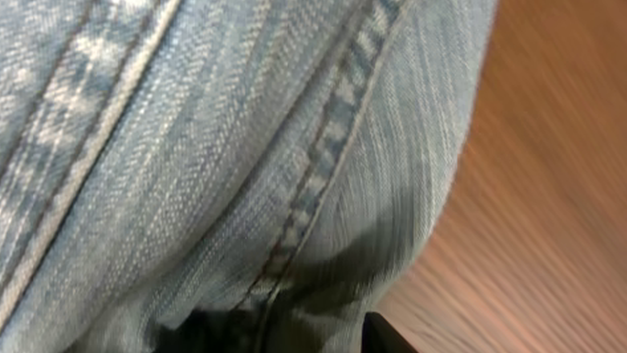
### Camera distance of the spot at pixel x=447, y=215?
approximately 12.4 cm

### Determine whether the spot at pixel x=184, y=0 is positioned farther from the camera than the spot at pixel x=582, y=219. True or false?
false

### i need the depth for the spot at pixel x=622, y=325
approximately 15.7 cm

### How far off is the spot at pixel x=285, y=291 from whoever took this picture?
approximately 11.2 cm

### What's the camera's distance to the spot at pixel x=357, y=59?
approximately 10.8 cm

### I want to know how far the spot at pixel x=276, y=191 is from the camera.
approximately 10.5 cm

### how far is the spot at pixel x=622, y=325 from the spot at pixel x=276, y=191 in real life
approximately 13.8 cm

